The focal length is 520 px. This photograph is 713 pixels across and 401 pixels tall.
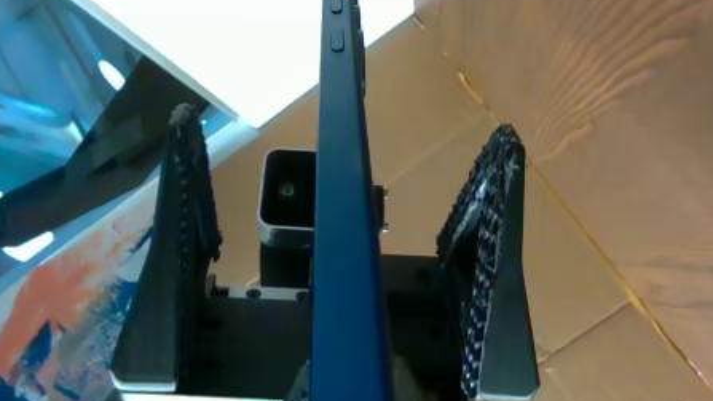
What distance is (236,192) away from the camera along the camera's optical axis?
0.904 m

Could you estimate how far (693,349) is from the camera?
0.748 metres

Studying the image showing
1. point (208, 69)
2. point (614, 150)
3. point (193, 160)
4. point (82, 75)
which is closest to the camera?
point (193, 160)

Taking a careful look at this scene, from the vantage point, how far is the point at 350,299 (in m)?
0.071

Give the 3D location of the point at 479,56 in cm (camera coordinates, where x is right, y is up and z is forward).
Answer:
(18.2, 21.2, 77.7)

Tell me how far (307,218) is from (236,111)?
67.7cm

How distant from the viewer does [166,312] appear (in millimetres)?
131

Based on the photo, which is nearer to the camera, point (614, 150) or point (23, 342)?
point (614, 150)

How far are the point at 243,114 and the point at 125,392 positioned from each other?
78.0 centimetres

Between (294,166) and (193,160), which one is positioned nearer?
(193,160)

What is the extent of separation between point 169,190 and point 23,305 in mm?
943

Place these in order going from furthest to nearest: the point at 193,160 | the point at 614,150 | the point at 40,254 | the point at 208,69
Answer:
the point at 40,254, the point at 208,69, the point at 614,150, the point at 193,160

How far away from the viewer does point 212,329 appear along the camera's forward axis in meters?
0.180

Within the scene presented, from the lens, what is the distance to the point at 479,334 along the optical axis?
0.481ft

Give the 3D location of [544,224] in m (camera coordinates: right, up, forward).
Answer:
(0.309, -0.040, 0.859)

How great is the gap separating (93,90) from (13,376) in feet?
1.694

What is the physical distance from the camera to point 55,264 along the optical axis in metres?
0.881

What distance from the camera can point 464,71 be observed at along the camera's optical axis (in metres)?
0.883

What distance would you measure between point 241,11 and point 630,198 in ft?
1.717

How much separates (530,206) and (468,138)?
153mm

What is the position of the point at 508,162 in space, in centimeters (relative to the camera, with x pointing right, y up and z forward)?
(3.9, 1.0, 13.6)

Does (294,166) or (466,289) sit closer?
(466,289)

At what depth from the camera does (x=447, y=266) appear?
0.186 m
